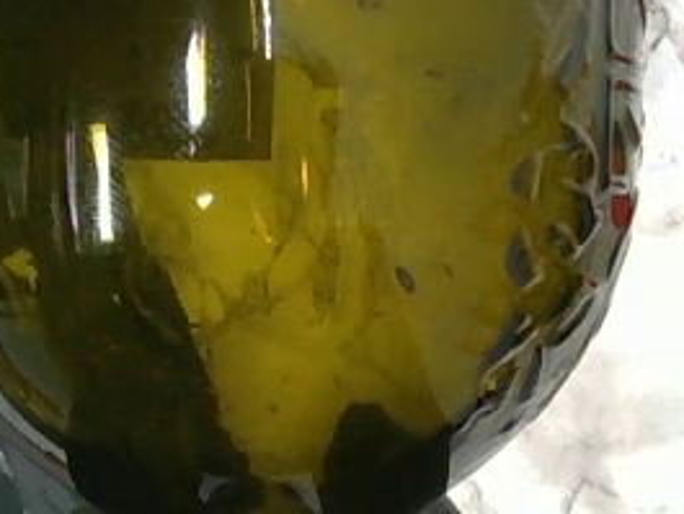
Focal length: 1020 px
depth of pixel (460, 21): 8.9 centimeters
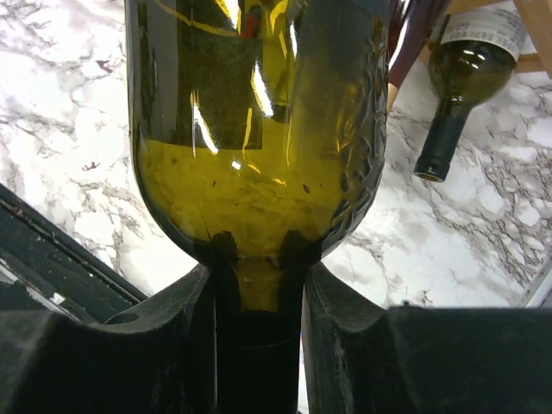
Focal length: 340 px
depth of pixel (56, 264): 43.7 centimeters
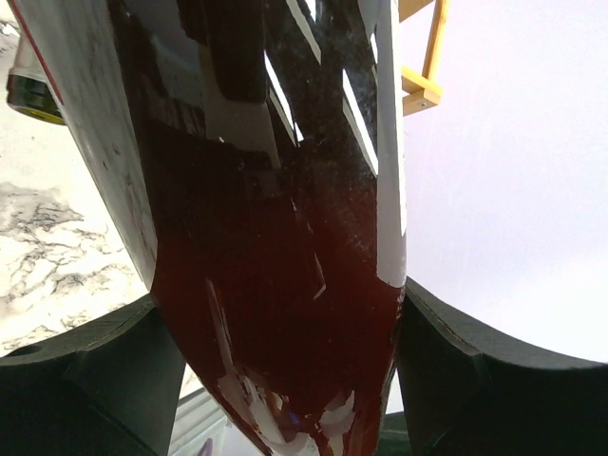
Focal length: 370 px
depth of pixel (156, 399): 10.5 centimeters
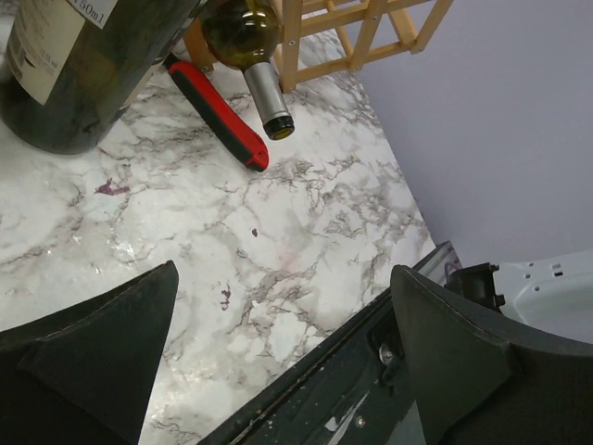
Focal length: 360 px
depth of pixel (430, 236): 73.5 centimeters
